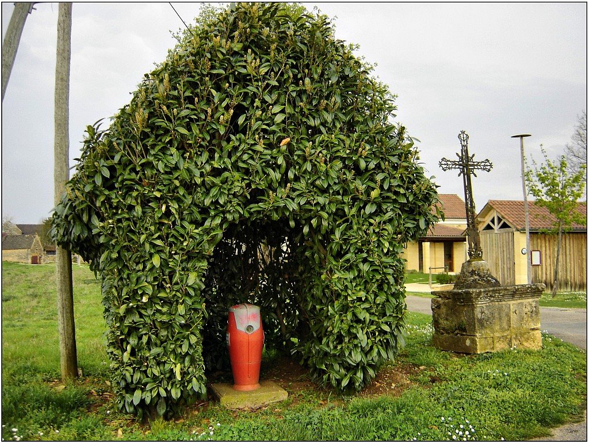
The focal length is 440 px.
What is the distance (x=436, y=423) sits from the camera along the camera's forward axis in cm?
440

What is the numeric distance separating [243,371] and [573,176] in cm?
1553

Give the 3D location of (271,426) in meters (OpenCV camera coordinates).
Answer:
(-0.23, 2.04, 4.39)

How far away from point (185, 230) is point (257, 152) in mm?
1171

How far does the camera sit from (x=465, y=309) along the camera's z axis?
6.84 meters

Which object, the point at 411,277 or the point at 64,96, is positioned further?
the point at 411,277

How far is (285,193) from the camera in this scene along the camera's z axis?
4.90 metres

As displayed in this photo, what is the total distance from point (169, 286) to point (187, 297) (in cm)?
22

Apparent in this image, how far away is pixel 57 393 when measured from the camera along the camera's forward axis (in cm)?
503

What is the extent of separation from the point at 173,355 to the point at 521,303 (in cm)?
559

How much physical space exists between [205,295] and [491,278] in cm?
482

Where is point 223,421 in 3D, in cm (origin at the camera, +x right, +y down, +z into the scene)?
(-75, 211, 463)

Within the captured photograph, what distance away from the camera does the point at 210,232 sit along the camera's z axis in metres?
4.69

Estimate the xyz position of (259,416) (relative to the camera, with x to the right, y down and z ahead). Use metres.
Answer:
(-0.38, 2.09, 4.71)

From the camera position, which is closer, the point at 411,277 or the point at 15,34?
the point at 15,34

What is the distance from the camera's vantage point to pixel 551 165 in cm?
1611

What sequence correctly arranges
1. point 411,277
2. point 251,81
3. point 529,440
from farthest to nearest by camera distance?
point 411,277 → point 251,81 → point 529,440

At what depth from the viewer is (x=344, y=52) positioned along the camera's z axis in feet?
17.5

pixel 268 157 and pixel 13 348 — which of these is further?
pixel 13 348

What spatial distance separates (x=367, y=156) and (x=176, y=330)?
9.57ft

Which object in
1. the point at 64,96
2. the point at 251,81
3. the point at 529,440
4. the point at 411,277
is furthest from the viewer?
the point at 411,277

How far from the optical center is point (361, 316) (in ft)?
16.5

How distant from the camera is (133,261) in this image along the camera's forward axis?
4484 millimetres
